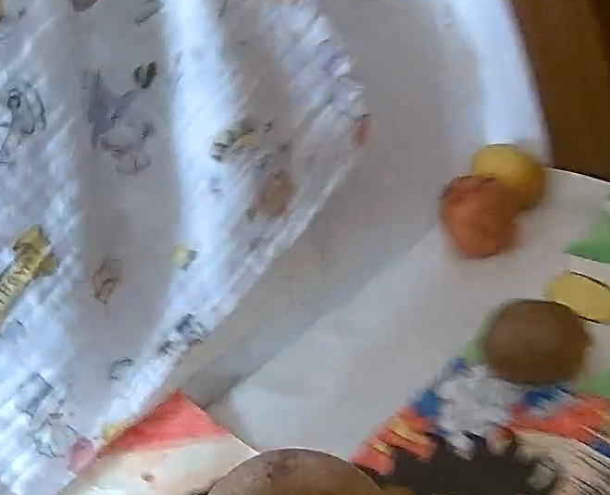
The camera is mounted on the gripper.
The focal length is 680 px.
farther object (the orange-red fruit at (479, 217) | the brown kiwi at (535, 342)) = The orange-red fruit.
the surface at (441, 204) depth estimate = 21.2 in.
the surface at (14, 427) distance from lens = 14.6 in.
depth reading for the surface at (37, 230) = 14.5 in.
